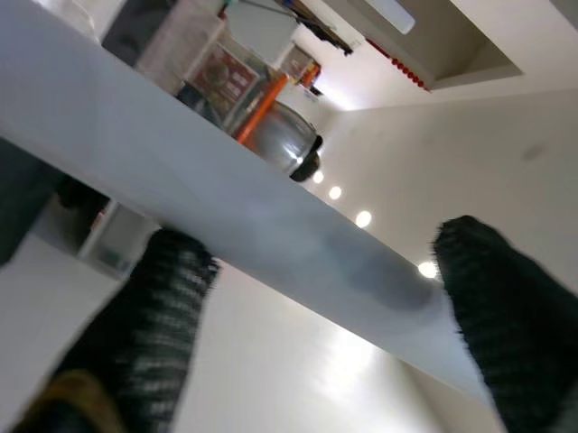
### What's the depth of the point at x=131, y=130 in this frame, in millimeters? Digits only.
75

### Please report the distance between the lens and the point at x=246, y=105. [millimeters] Digits only.
1229

### What is the depth value of the point at x=375, y=246, in millimeters? Digits only.
97

### quick check: the point at x=157, y=321 or the point at x=419, y=315 closer to cam?
point at x=157, y=321

